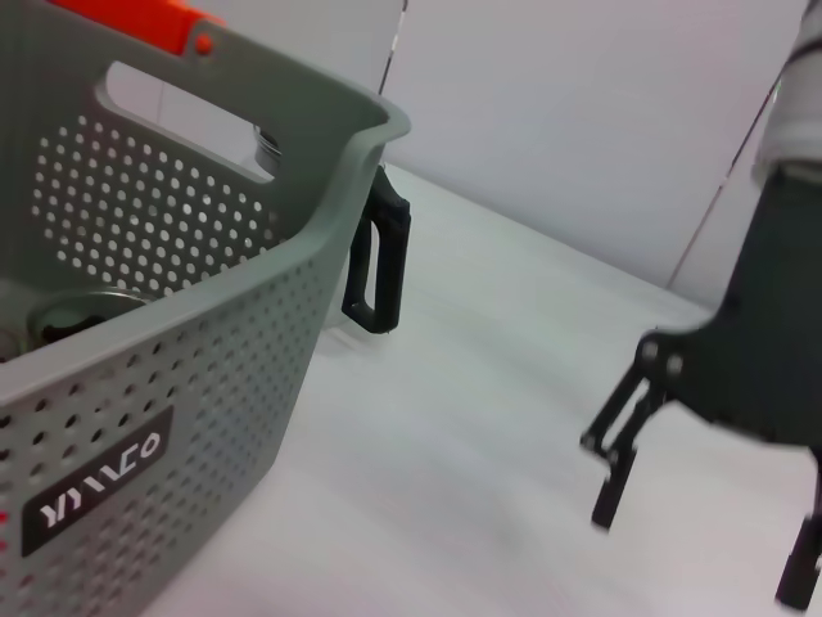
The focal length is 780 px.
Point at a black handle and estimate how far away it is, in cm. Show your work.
Position in the image: (387, 208)
Edges: (368, 331), (387, 178)
Span in the image = sqrt((387 - 368)^2 + (331 - 178)^2) = 154 px
True span ≈ 10.3 cm
Distance from the camera = focal length * true span / span in the image = 780 * 10.3 / 154 = 52.2 cm
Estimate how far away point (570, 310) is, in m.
0.723
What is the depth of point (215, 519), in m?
0.339
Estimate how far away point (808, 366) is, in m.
0.273
